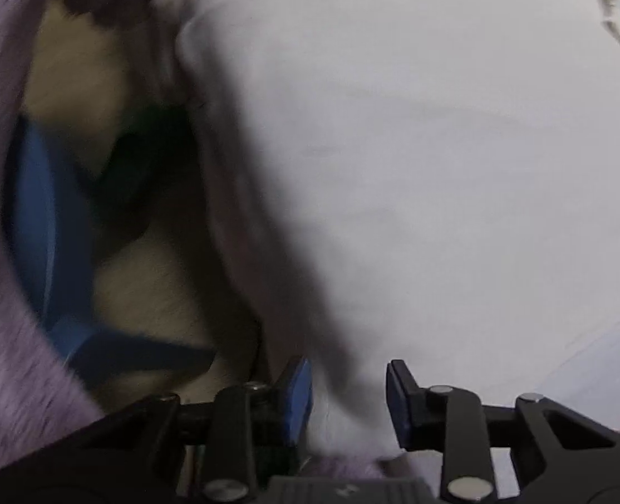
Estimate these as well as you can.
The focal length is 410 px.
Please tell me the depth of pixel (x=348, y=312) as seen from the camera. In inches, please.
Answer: Approximately 9 inches.
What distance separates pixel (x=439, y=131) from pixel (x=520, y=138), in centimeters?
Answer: Approximately 7 centimeters.
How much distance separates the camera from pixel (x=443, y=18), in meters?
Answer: Approximately 0.28 meters.
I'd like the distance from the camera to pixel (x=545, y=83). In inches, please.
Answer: Approximately 11 inches.
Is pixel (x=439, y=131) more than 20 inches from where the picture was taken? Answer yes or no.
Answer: No.
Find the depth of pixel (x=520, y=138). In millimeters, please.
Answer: Approximately 266 millimeters.
